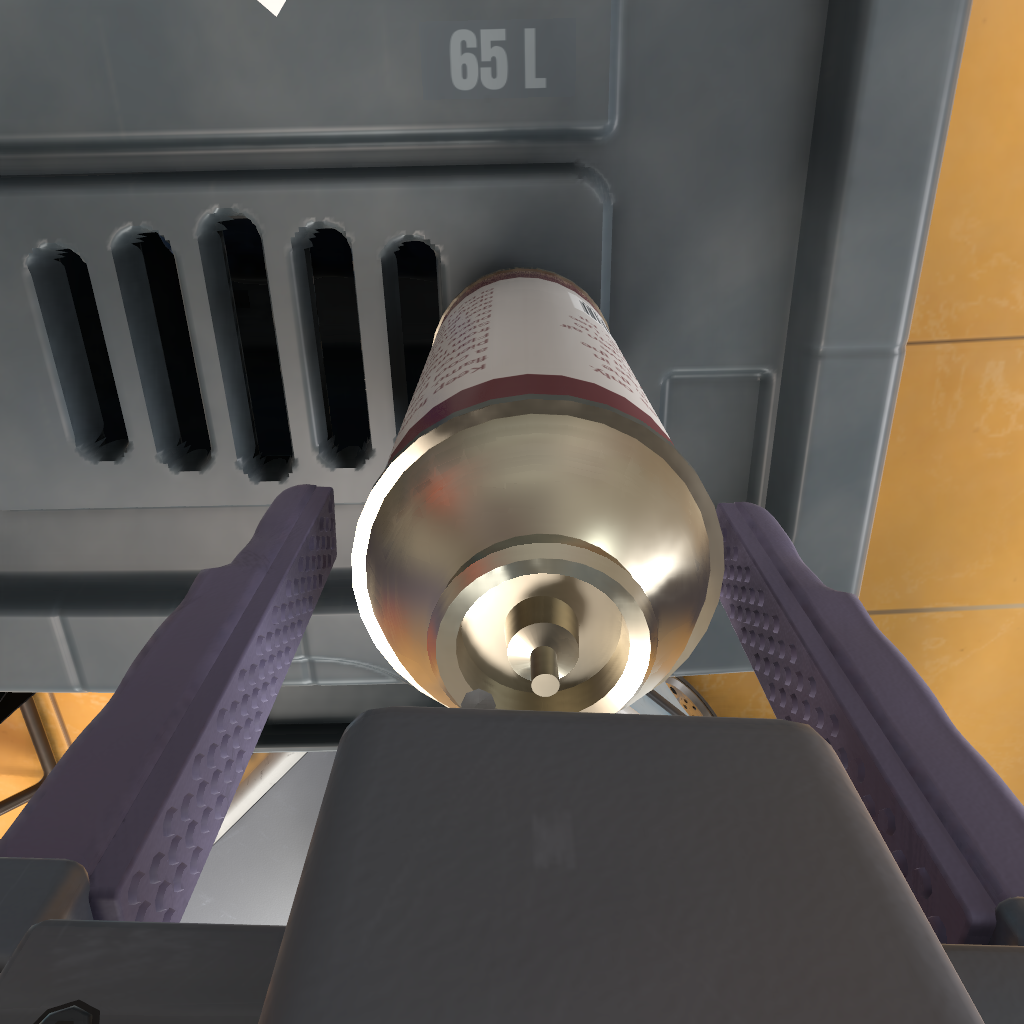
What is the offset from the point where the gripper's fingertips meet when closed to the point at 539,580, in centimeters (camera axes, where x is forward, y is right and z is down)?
(-4.6, 0.2, 0.7)

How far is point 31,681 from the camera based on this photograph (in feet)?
1.12

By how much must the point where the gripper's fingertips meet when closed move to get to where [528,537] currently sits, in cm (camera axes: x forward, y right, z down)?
(-5.0, 0.0, 0.0)

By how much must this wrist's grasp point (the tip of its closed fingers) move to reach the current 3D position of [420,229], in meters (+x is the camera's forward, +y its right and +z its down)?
(0.100, -0.034, -0.101)

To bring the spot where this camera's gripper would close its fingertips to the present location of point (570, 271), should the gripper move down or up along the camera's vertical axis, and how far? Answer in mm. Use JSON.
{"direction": "up", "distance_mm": 88}

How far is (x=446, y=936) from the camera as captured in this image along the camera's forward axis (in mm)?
35

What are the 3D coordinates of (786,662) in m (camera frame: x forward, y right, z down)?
(0.124, 0.043, 0.024)

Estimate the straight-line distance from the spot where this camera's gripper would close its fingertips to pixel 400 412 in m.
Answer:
0.15

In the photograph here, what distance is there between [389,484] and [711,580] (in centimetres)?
6.0

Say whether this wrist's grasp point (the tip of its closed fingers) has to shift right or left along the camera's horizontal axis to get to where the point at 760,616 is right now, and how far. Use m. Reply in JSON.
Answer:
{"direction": "right", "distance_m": 0.040}

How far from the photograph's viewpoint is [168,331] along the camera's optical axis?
64.5cm

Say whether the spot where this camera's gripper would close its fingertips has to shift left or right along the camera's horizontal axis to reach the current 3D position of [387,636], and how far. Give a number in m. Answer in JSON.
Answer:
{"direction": "left", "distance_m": 0.024}

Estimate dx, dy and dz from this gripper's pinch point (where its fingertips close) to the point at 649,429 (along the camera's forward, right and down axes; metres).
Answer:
(-0.039, 0.020, -0.017)

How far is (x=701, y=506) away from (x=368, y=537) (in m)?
0.06

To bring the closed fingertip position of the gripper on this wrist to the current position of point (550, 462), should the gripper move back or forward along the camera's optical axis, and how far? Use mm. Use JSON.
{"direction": "back", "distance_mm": 47}

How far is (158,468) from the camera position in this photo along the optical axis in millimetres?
305

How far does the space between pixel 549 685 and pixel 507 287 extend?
0.16 metres

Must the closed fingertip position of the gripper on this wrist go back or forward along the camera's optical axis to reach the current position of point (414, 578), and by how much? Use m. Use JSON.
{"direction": "back", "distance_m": 0.042}

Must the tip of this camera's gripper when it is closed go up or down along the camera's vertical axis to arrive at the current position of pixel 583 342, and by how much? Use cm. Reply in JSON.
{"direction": "up", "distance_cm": 4.3}

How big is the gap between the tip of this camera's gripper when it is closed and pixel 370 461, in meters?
0.15
